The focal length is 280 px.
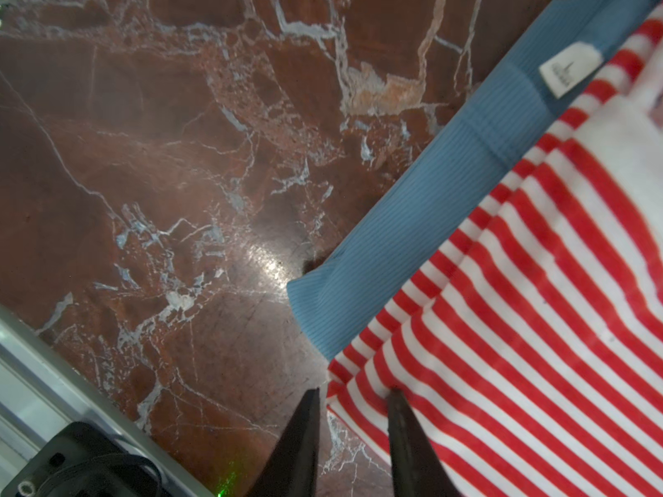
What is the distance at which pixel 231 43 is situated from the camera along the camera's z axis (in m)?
0.12

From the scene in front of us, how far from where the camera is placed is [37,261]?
0.15 m

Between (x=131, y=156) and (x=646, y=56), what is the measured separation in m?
0.19

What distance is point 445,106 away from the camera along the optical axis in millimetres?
116

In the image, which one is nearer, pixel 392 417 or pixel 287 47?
pixel 392 417

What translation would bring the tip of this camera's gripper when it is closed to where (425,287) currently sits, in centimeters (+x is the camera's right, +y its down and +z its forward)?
(2.7, -3.7, 0.4)

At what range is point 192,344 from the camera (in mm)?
153

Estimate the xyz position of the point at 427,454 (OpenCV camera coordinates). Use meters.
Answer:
(0.023, 0.046, 0.065)

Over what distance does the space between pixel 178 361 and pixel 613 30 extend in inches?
8.81

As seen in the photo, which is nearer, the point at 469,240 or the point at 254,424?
the point at 469,240

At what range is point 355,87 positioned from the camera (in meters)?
0.12

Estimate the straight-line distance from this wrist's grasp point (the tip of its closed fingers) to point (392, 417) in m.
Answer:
0.02

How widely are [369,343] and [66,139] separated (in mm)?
162

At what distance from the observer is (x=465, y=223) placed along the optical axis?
9.5cm

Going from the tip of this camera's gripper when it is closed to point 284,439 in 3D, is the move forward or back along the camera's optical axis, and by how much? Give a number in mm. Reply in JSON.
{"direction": "back", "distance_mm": 21}

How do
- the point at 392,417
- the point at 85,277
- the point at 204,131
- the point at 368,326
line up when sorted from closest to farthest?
the point at 392,417
the point at 368,326
the point at 204,131
the point at 85,277

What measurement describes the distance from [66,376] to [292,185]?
0.16 metres

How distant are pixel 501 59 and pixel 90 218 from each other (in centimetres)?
19.4

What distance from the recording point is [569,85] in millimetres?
88

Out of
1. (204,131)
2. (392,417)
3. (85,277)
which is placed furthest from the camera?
(85,277)

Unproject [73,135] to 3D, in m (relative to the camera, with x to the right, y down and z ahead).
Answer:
(-0.118, -0.049, 0.138)

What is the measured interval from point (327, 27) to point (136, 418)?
0.699 feet

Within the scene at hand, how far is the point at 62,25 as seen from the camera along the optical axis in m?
0.13

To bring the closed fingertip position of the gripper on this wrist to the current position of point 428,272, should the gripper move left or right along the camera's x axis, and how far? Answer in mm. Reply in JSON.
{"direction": "right", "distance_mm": 28}

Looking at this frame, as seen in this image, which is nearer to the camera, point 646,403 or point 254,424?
point 646,403

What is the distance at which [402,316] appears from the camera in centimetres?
10.2

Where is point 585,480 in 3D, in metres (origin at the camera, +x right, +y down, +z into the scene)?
(0.100, 0.086, 0.103)
